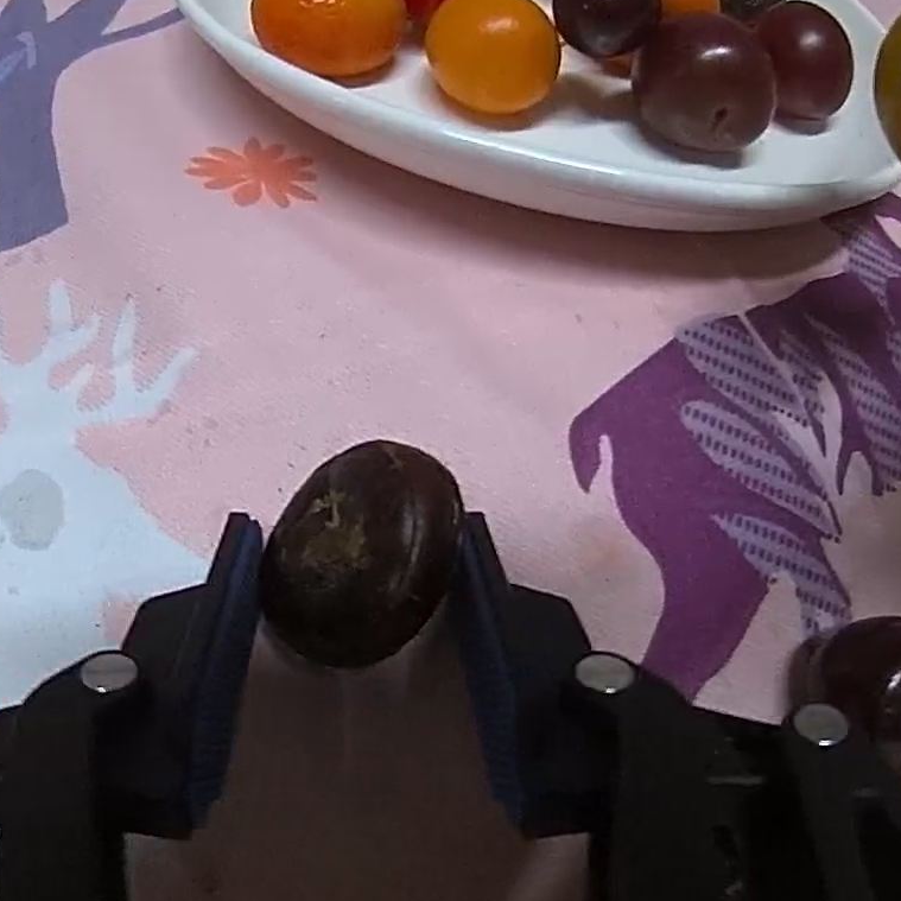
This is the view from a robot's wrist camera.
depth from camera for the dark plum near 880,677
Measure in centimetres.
8.7 cm.
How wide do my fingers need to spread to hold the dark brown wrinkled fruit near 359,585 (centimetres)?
2.9 cm.
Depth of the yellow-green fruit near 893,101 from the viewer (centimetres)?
8.7 cm.
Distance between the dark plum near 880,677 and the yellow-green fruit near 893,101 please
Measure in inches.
3.6 in.
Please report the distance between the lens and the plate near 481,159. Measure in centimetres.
13.8 cm.
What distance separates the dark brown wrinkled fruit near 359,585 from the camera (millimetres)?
104 mm.
